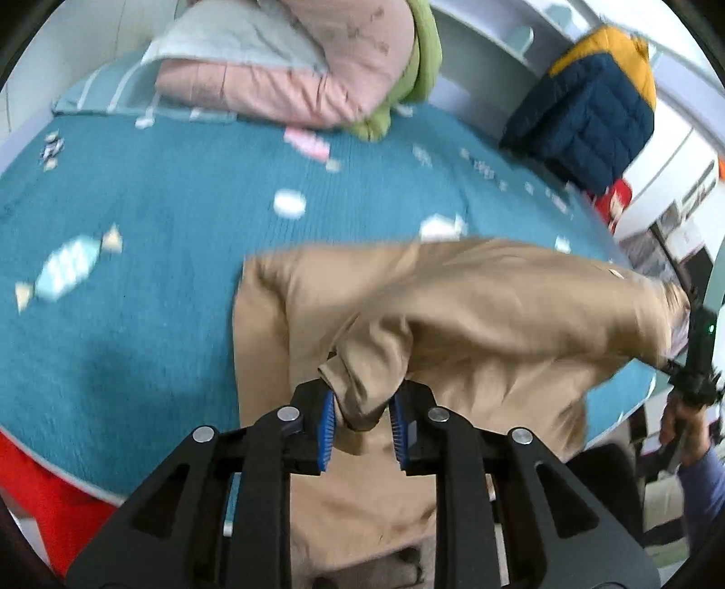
Going straight from the surface at (342, 235) to the surface at (283, 112) covers 27 centimetres.
In the comparison between the surface at (342, 235) and the surface at (450, 108), the closer to the camera is the surface at (342, 235).
In camera coordinates, the surface at (414, 400) has a depth of 9 centimetres.
Relative to the camera, the surface at (402, 237) sits at a depth of 38 centimetres.
The scene depth at the surface at (403, 67) is 42 centimetres.
The surface at (403, 67) and the surface at (414, 400) sit about 59 centimetres from each other.
